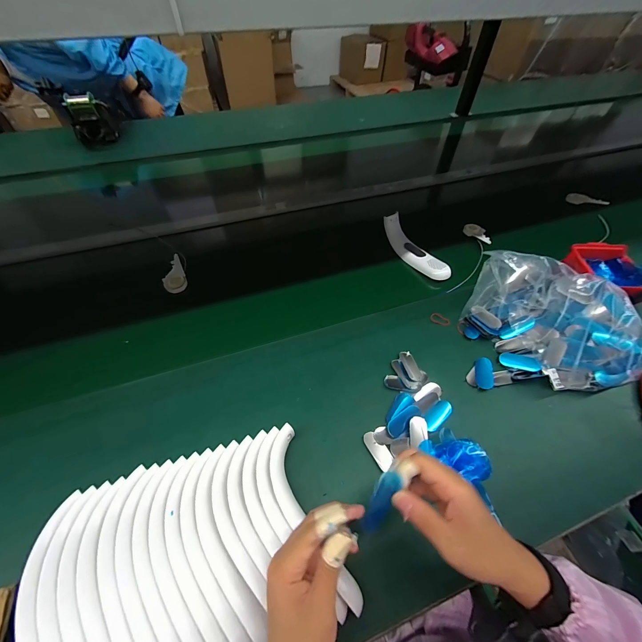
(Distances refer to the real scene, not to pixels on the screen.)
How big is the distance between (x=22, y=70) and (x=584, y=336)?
1.922 metres

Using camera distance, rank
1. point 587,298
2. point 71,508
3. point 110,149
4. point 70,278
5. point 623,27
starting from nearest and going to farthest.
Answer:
point 71,508
point 587,298
point 110,149
point 70,278
point 623,27

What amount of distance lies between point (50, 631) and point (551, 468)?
1.938ft

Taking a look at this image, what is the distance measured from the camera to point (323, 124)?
1540mm

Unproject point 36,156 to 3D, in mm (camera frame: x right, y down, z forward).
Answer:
(-1446, -837, 1447)

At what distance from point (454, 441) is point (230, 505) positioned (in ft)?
0.984

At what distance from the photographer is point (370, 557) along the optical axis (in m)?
0.449

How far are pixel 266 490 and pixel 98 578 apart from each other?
6.82 inches

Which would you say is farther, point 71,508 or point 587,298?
point 587,298

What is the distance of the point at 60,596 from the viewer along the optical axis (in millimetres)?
272

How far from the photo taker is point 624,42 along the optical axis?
1701 millimetres

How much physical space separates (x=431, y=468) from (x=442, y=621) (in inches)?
11.50

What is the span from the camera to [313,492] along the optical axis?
370mm

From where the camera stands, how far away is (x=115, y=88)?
4.058 ft

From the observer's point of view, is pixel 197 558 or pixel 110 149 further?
pixel 110 149

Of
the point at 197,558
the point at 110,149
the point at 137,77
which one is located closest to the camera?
the point at 197,558

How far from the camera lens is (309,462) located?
39.4 centimetres

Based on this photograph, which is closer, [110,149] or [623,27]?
[110,149]

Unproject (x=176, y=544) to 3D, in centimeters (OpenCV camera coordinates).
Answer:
(-15.2, 23.4, 29.8)

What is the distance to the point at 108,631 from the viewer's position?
259 mm

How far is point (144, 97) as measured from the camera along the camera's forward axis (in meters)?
1.246

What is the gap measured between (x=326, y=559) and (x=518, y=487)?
31.2 centimetres

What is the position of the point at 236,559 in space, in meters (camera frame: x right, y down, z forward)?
(-0.086, 0.242, 0.289)
